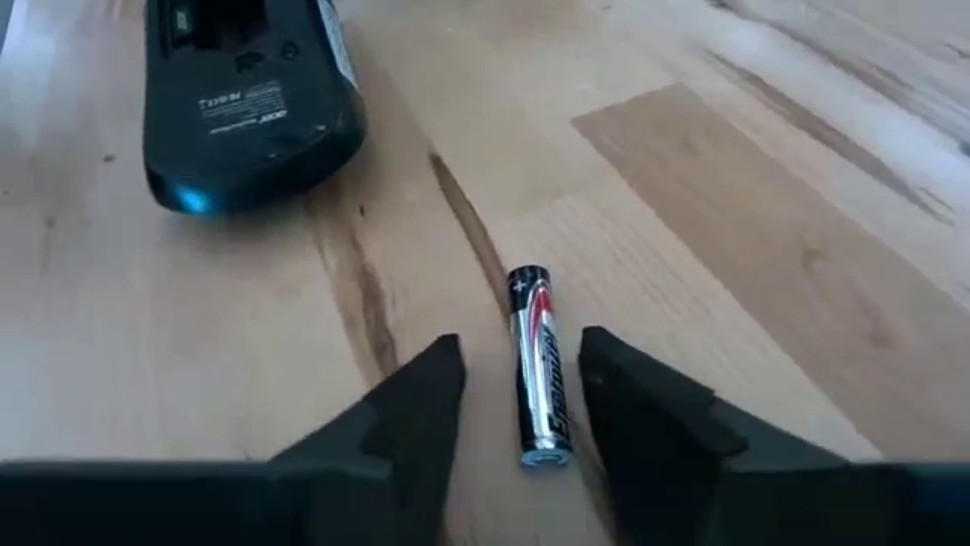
Where along the depth axis is the battery, counting from the camera, in cm? Round it. Digits only.
10

How much distance separates the camera from the mouse, in cm? Round it. Digits only.
13

Okay, and how long is the battery, in cm? Round it. Digits only.
4

Judging from the image, how far is the battery @ (x=540, y=366) from the mouse @ (x=241, y=91), in cm? Round it. Digits only.
11

